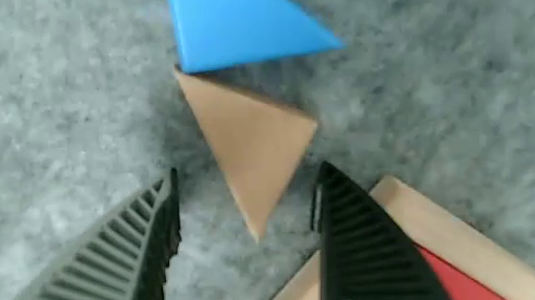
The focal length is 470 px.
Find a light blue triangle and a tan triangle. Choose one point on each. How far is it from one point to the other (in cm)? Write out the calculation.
Light blue triangle: at (222, 11), depth ≈ 9.5 cm
Tan triangle: at (254, 142), depth ≈ 10.6 cm
Gap in the image plane ≈ 2.8 cm
Depth gap = 10.6 − 9.5 = 1.1 cm
Straight-line distance = √(gap in the image plane² + depth gap²) = √(2.8² + 1.1²) = 3.0 cm
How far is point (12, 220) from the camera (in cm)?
11.8
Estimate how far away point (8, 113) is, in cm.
10.8
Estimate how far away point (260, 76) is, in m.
0.110
